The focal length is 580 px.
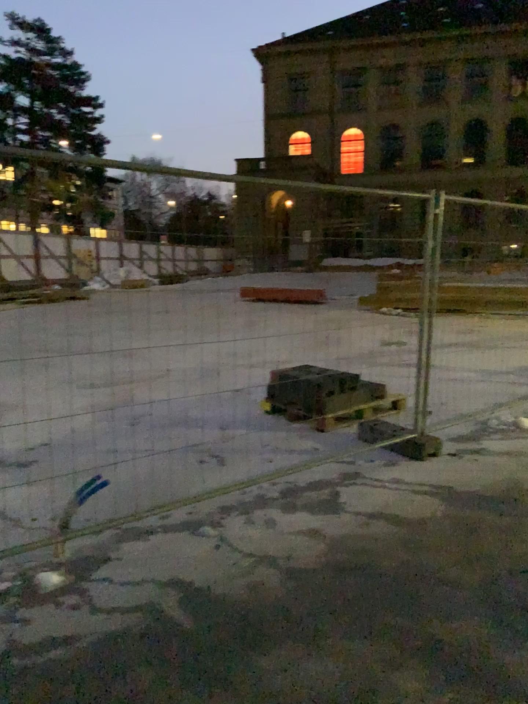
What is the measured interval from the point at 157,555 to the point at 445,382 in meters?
2.96

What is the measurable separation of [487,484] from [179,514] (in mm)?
2080

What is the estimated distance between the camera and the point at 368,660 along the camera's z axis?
223 centimetres

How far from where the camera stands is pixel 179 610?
251cm

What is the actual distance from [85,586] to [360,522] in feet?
5.08

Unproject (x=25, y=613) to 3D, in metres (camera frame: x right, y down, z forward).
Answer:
(-1.00, 1.13, 2.45)

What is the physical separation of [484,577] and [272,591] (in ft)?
3.40

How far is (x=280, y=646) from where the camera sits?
230 centimetres

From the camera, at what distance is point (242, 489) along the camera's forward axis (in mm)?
3785

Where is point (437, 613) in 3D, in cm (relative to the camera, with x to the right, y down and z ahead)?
(76, 117, 253)

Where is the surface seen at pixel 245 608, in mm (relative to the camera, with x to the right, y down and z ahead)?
(-79, 1150, 2541)

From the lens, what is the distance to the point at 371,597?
264 centimetres

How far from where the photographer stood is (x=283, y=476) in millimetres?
4031

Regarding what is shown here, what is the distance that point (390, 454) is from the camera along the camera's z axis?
176 inches

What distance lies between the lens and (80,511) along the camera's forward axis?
3412 mm

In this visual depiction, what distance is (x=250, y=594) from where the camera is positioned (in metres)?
2.64
